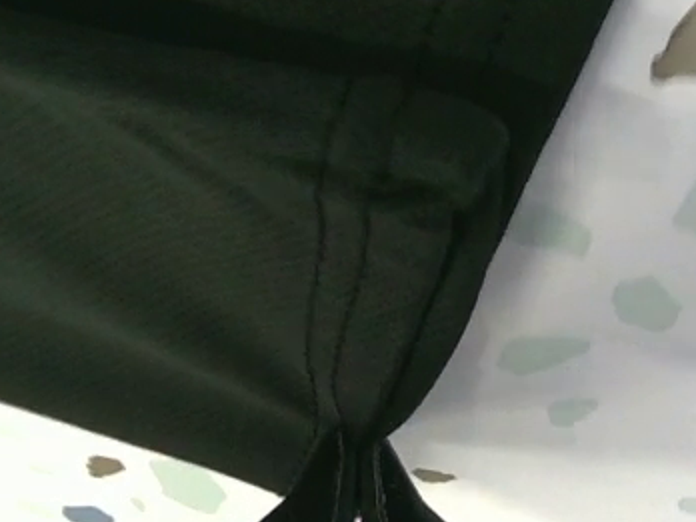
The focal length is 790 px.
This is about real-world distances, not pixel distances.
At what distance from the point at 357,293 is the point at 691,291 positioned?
5.1 cm

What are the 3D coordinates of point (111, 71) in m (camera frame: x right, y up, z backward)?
(-0.033, 0.027, -0.115)

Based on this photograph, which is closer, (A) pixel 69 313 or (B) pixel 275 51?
(B) pixel 275 51

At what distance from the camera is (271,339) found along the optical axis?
14.5cm

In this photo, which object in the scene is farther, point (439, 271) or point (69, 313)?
point (69, 313)

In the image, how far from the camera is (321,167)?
11.6cm

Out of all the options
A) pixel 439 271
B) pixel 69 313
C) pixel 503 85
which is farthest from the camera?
pixel 69 313

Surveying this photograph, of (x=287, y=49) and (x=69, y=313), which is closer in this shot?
(x=287, y=49)

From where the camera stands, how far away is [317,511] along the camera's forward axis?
0.332ft

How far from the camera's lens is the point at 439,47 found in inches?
4.08

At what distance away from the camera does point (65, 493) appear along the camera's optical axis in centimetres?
20.3

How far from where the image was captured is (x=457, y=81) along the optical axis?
106mm

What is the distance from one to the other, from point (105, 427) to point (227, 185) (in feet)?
0.262

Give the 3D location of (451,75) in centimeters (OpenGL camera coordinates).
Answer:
(1.3, 2.4, -10.6)

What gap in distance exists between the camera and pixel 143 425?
0.568ft

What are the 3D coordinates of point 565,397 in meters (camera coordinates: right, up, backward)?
(0.038, -0.024, -0.135)

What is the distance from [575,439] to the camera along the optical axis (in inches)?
5.61

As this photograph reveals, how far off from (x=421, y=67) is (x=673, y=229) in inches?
1.59

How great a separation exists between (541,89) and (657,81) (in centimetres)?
1.4

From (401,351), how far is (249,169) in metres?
0.041

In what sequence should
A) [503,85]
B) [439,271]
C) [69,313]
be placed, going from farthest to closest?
[69,313] → [439,271] → [503,85]

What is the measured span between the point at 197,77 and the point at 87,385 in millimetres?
85

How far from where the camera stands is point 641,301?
117 mm
